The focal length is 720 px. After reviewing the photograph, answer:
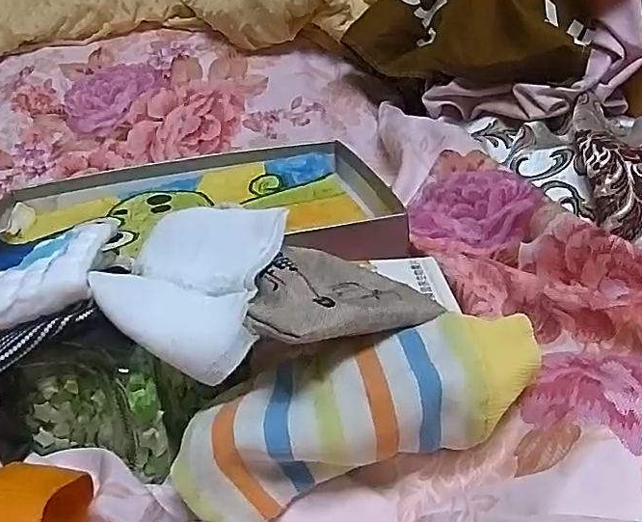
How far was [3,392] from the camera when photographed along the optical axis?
0.357 meters

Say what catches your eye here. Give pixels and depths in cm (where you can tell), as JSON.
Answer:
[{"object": "striped sock", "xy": [361, 414], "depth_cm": 32.4}, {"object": "orange plastic cup", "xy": [23, 515], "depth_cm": 27.0}, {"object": "grey-brown sock", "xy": [332, 303], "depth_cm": 34.6}, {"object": "cartoon picture tray", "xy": [197, 192]}, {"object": "green-filled jar", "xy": [91, 409], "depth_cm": 36.6}]

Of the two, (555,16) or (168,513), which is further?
(555,16)

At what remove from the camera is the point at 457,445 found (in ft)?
1.113

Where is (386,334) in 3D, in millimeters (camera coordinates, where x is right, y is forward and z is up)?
(34, 370, -38)

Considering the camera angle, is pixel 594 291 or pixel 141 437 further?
pixel 594 291

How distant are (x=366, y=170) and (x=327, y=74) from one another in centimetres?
29.3

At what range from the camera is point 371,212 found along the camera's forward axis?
654mm

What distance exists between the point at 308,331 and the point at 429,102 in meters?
0.536

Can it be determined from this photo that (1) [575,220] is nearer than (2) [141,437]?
No

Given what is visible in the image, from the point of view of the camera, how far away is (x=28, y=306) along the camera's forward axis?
35.1cm

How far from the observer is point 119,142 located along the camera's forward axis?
0.837 meters

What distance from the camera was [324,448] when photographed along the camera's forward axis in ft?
1.047

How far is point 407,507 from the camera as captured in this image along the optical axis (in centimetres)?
34.2

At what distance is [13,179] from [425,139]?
45.6cm

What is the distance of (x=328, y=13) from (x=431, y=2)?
0.135m

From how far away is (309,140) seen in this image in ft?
2.727

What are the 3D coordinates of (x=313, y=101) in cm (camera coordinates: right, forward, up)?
(-0.6, 88.5, 20.0)
